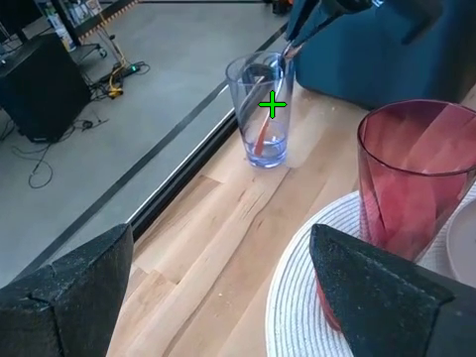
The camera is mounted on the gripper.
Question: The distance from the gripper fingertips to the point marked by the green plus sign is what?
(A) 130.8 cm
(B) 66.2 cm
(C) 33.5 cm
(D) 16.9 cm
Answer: C

